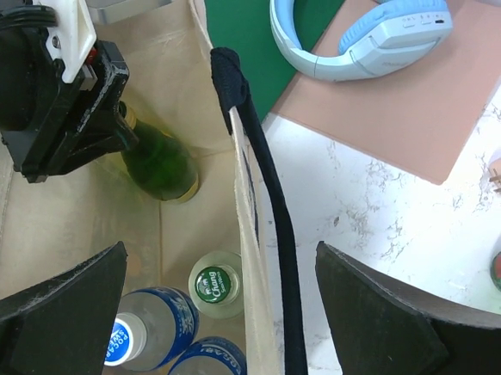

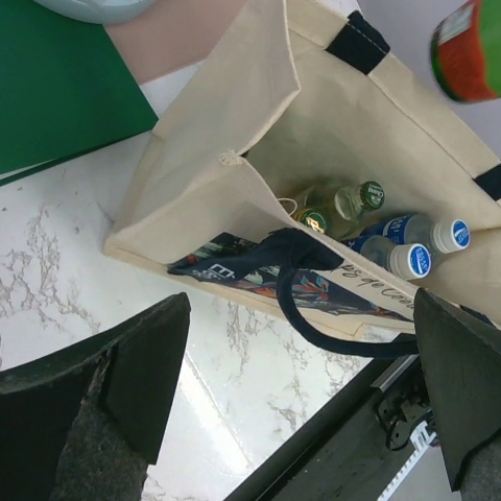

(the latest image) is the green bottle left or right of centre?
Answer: right
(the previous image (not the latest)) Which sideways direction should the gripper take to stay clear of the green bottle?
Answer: right
